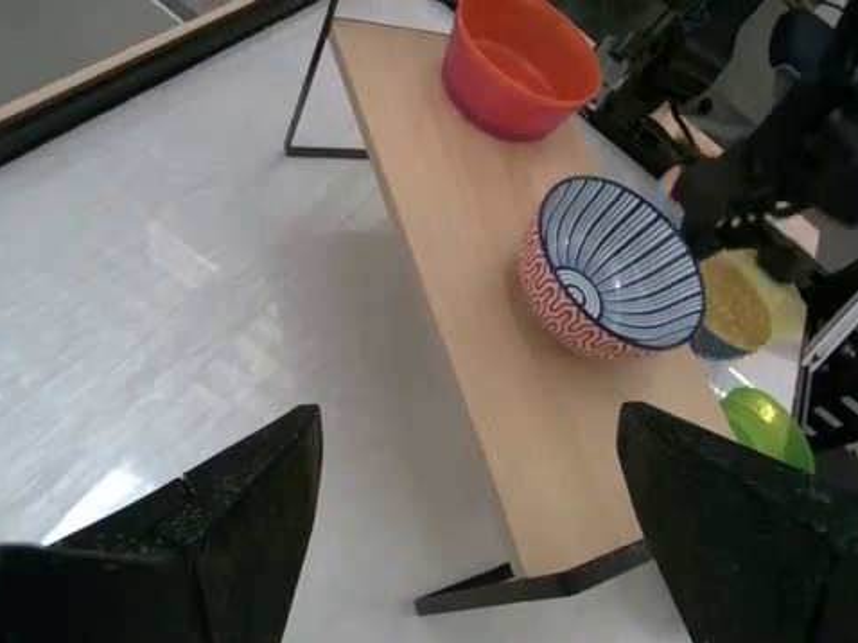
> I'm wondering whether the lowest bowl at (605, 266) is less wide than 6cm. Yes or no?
No
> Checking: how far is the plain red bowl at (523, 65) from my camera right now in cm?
About 45.2cm
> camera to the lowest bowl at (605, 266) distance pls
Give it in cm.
About 37.9cm
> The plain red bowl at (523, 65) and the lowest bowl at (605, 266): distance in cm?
About 18.5cm
